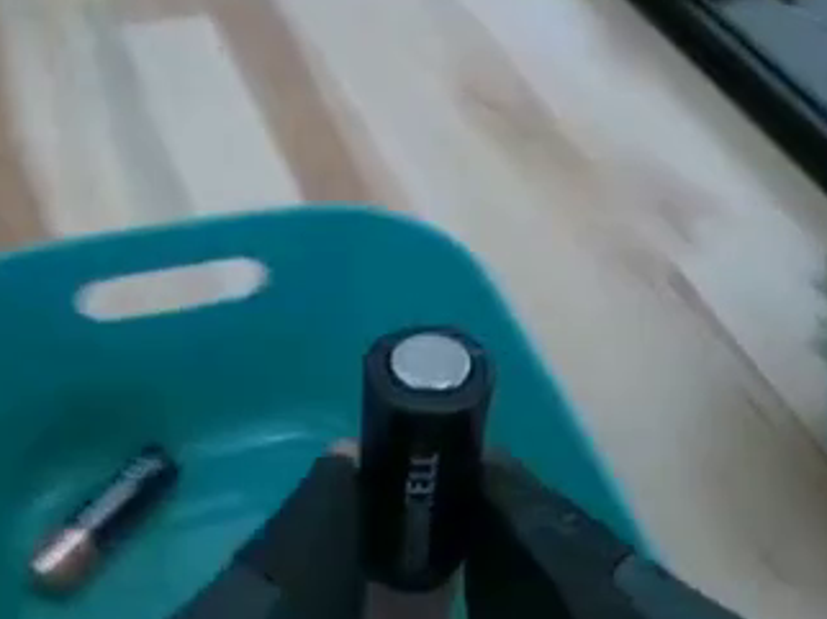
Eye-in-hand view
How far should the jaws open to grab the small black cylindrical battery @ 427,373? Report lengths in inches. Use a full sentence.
Width-wise, the small black cylindrical battery @ 427,373 comes in at 0.5 in.

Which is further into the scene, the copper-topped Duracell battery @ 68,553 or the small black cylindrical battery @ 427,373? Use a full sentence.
Of the copper-topped Duracell battery @ 68,553 and the small black cylindrical battery @ 427,373, the one sitting further away is the copper-topped Duracell battery.

